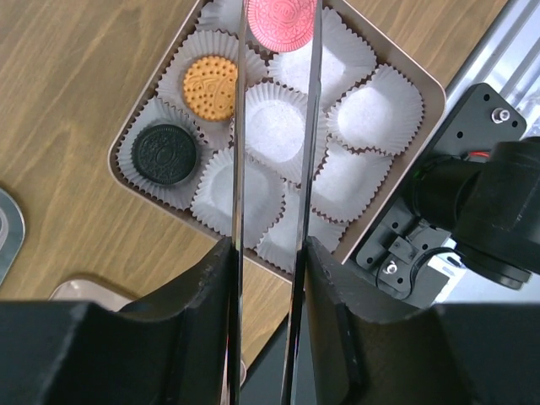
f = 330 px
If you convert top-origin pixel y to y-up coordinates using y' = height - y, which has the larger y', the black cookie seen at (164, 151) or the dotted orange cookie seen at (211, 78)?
The dotted orange cookie.

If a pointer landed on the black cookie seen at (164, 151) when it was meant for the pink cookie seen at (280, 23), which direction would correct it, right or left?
Right.

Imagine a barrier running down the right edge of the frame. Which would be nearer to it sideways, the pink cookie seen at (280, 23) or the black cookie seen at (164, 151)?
The pink cookie.

